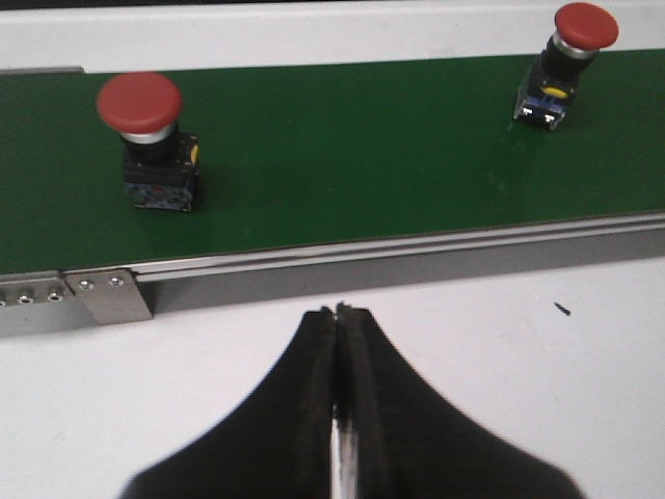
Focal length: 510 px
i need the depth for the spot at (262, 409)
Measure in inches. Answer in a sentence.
The estimated depth of the spot at (262, 409) from the camera is 3.0 inches.
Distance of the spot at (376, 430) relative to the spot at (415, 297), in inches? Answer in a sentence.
The actual distance between the spot at (415, 297) and the spot at (376, 430) is close to 11.7 inches.
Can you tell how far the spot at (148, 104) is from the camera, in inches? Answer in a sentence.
From the viewpoint of this photo, the spot at (148, 104) is 9.5 inches away.
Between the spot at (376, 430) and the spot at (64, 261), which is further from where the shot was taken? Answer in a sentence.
Between the spot at (64, 261) and the spot at (376, 430), the more distant from the lens is the spot at (64, 261).
